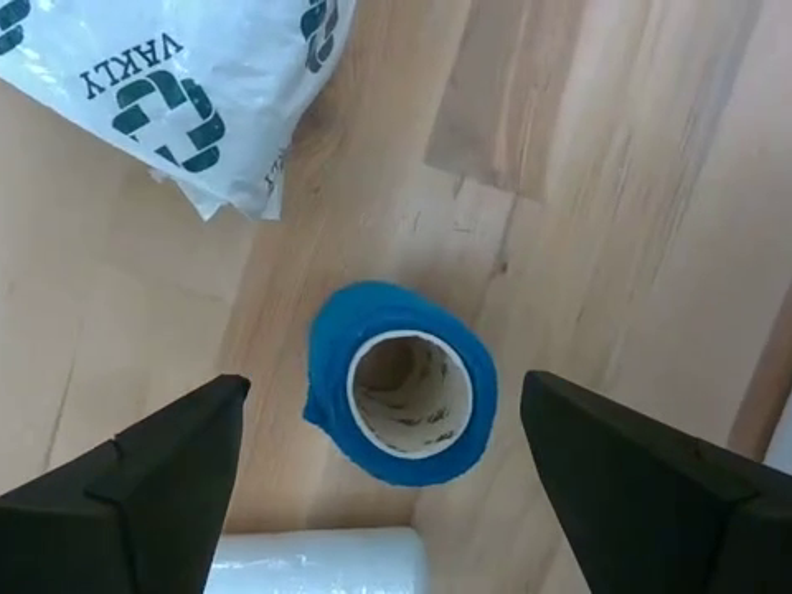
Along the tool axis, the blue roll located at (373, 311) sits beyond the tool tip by 22 mm.
